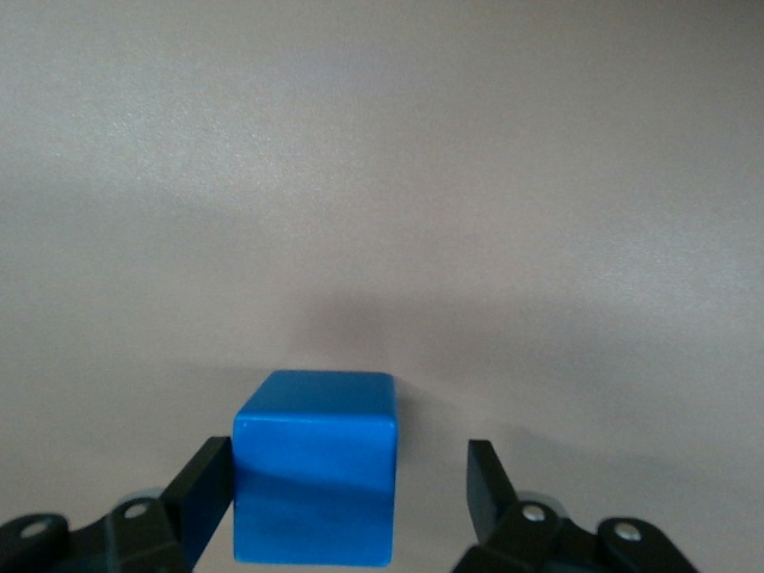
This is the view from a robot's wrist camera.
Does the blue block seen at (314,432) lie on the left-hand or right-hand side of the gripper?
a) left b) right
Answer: a
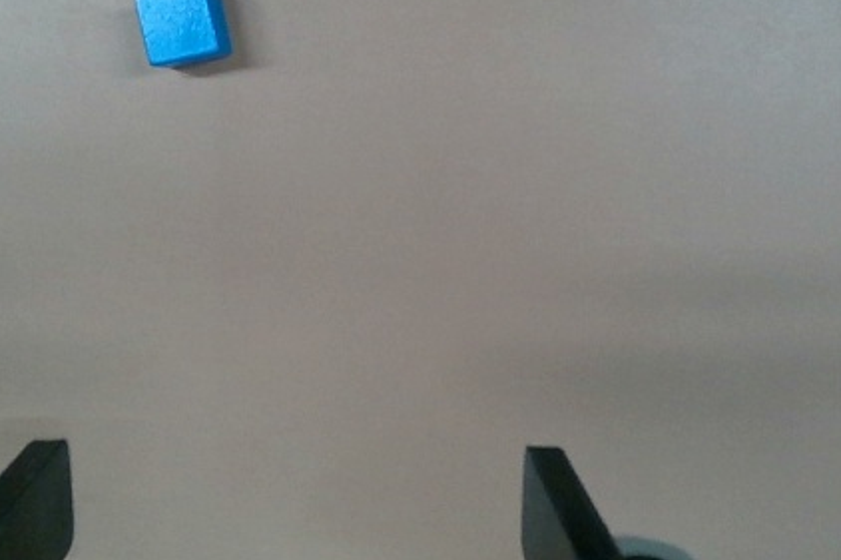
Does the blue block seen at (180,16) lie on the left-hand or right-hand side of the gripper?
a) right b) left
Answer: b
